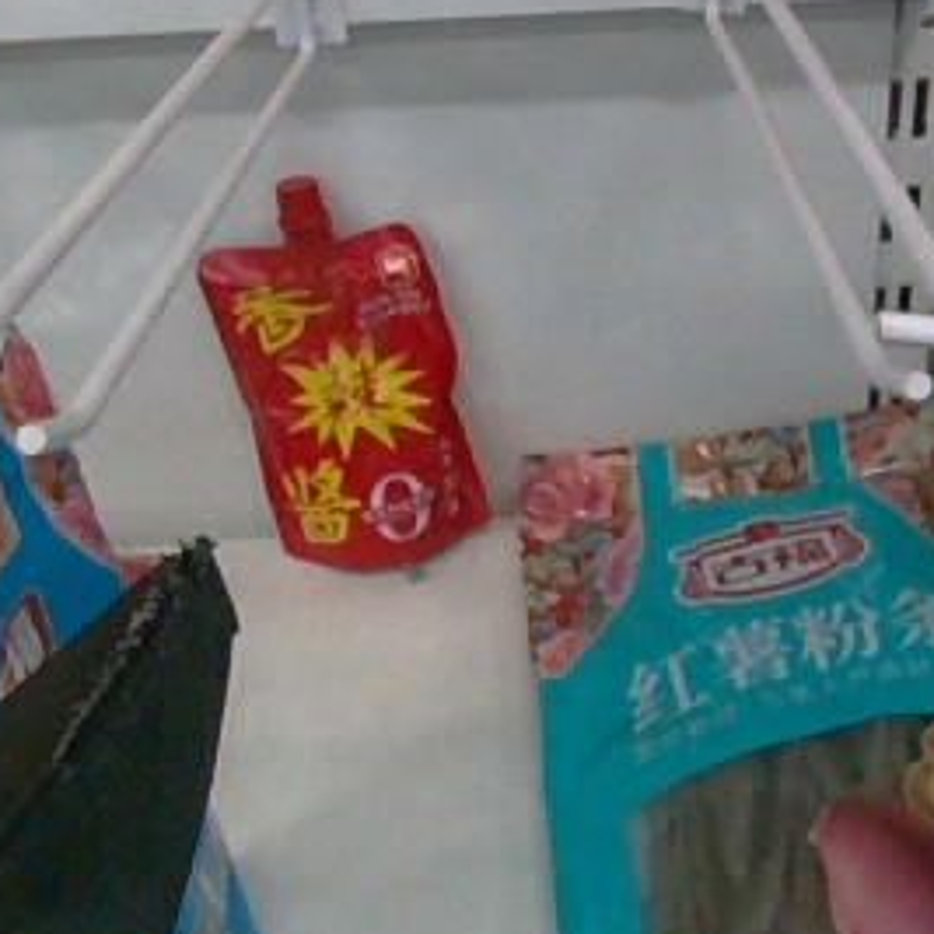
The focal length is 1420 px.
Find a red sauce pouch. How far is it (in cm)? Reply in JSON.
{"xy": [351, 383], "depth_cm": 58.7}
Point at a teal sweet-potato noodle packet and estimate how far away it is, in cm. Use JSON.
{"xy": [869, 820], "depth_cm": 44.2}
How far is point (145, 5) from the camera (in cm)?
48.9
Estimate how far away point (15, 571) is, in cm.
34.8
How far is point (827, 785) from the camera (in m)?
0.458
